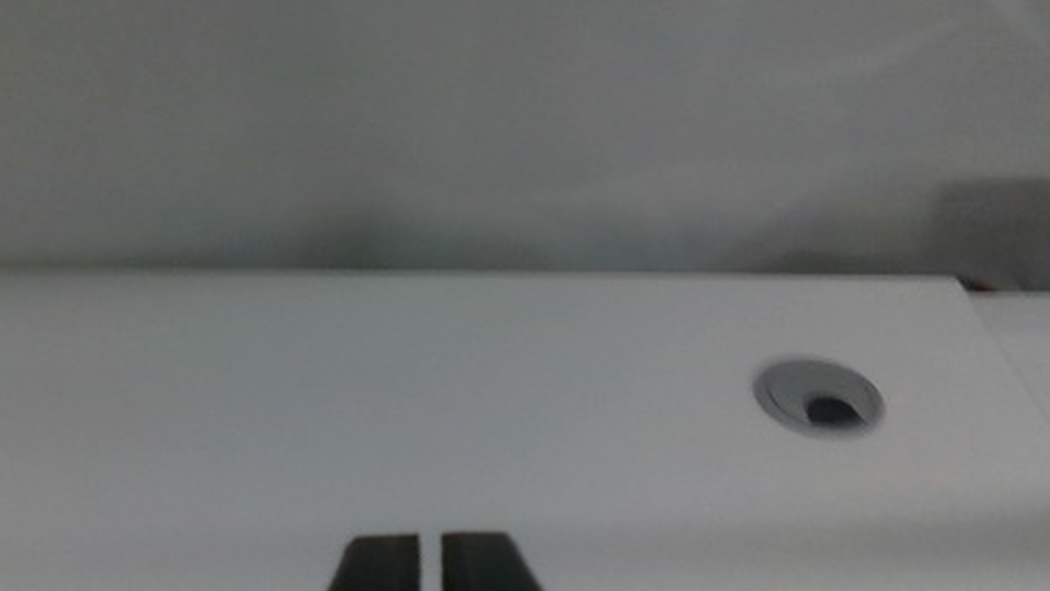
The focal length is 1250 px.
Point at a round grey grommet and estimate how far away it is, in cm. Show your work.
Pixel: (820, 400)
Edges: (756, 396), (881, 396)
Apparent size = 881 − 756 = 125 px
Physical size ≈ 5.7 cm
Distance = focal length × physical size / apparent size = 1250 × 5.7 / 125 = 57.0 cm
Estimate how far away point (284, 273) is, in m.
0.654
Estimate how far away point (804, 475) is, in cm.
52.9
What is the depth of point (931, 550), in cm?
49.5
